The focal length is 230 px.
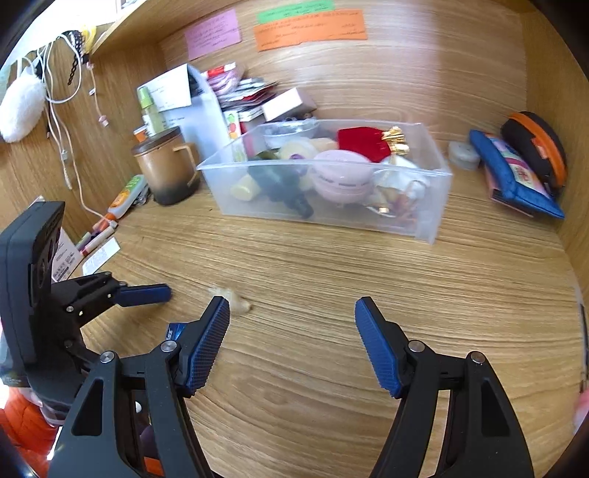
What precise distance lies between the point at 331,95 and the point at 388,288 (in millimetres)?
362

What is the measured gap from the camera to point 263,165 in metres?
0.205

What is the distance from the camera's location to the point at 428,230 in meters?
0.187

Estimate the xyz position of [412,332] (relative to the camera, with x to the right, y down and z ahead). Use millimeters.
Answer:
(87, 63, 138)

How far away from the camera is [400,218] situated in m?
0.193

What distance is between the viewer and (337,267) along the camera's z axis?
0.196 meters

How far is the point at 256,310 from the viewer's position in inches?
6.92

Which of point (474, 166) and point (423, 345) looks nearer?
point (423, 345)

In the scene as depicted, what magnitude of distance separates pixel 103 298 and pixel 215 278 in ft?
0.358

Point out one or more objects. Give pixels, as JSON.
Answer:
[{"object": "packet", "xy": [175, 331]}, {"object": "shell", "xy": [231, 299]}]

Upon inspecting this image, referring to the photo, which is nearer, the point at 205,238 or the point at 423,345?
the point at 423,345

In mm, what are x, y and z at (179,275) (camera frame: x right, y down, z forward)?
(-118, 33, 220)

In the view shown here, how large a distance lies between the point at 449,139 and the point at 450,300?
1.107ft

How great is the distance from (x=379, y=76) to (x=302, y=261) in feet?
1.155

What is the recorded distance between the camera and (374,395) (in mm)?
112

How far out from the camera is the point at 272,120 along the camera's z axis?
1.177 feet

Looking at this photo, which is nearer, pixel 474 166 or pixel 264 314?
pixel 264 314

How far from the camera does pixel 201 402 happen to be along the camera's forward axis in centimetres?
12.2
